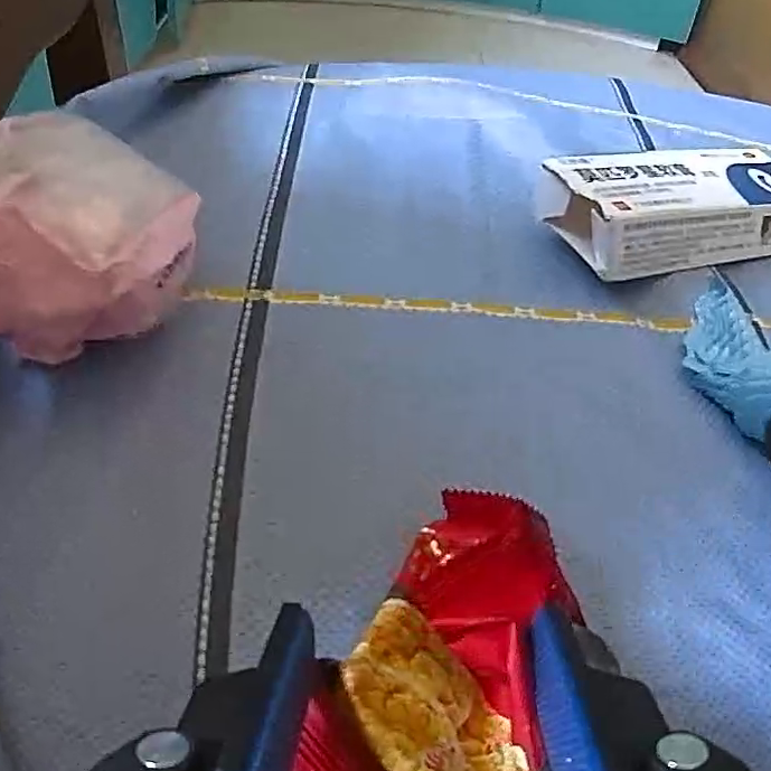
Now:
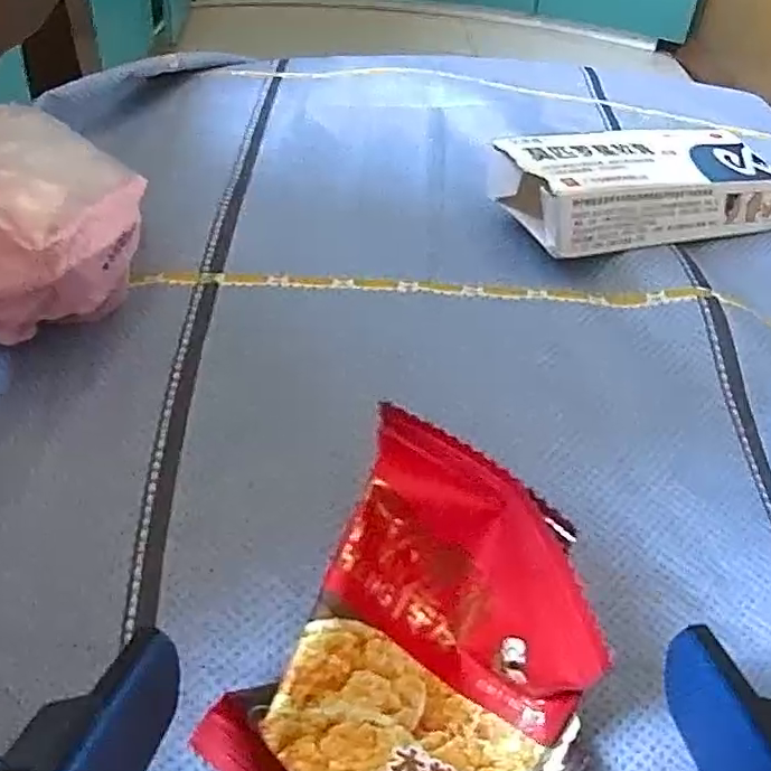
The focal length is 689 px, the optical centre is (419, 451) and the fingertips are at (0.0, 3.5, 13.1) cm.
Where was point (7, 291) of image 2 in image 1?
[60, 313]
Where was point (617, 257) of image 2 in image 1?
[662, 280]
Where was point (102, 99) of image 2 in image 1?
[133, 103]
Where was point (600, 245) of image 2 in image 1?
[647, 268]
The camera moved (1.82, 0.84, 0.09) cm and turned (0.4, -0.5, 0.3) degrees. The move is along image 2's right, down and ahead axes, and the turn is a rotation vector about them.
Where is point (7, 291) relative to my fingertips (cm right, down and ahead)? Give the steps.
Match in image 1: (60, 313)
Lens distortion: too large to triangulate
Depth ≈ 14.5 cm
Right of the camera ≈ -10.2 cm
Down from the camera ≈ -3.9 cm
Offset = (right, down, depth) - fingertips = (-10.2, -3.9, 14.5) - (0.0, 3.5, 13.1) = (-10.2, -7.4, 1.4) cm
If I closed now, would that point be between the fingertips? no
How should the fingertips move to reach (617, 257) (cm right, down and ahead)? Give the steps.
Match in image 1: (662, 280)
Lens distortion: too large to triangulate
Depth ≈ 22.5 cm
Right of the camera ≈ 6.8 cm
Down from the camera ≈ -6.7 cm
Offset = (right, down, depth) - fingertips = (6.8, -6.7, 22.5) - (0.0, 3.5, 13.1) = (6.8, -10.2, 9.4) cm
If I closed now, would that point be between the fingertips? no
